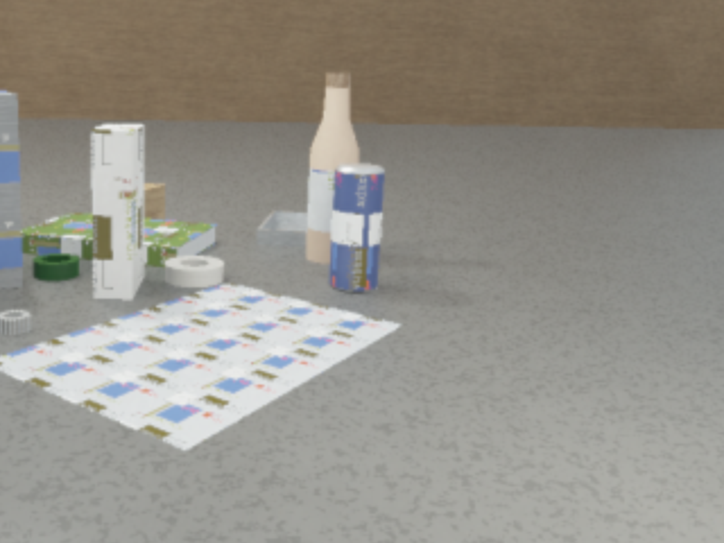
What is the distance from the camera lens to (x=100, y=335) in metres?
0.60

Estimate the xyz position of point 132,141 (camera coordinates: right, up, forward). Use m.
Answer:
(-0.220, 0.124, 0.664)

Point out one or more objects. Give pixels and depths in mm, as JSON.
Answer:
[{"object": "bottle", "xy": [324, 159], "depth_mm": 862}, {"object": "box", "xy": [118, 211], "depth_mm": 677}]

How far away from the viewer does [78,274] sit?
0.77m

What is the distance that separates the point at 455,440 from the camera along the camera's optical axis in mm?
479

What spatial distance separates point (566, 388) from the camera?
22.67 inches

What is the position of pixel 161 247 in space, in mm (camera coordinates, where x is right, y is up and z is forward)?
(-234, 27, 821)

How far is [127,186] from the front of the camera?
67.2cm

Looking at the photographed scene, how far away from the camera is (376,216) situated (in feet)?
2.50

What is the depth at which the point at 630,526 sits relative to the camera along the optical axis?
0.41 metres

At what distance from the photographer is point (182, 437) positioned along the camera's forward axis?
1.472 feet

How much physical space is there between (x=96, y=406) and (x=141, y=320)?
0.580ft

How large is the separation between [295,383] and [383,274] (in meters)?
0.34
